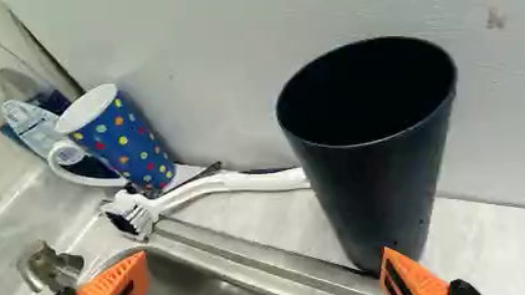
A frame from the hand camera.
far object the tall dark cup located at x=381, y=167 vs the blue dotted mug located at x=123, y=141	the blue dotted mug
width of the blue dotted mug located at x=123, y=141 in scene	0.083 m
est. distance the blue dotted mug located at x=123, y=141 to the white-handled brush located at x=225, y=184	0.140 m
